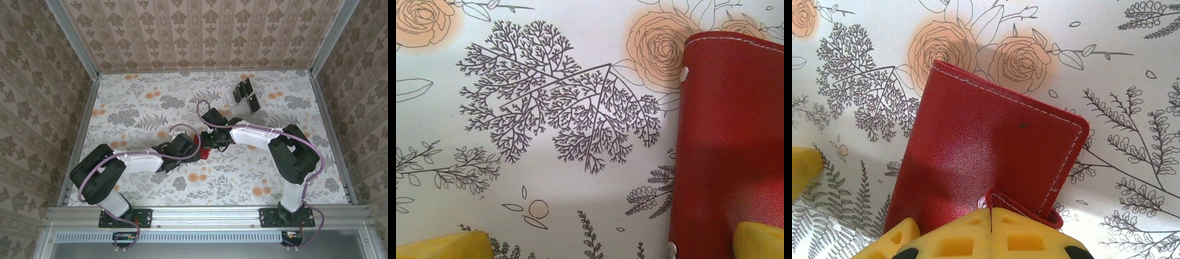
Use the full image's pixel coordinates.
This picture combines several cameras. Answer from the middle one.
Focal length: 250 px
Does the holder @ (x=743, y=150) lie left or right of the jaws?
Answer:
Right.
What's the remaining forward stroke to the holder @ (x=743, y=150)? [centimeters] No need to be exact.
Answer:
2 cm.
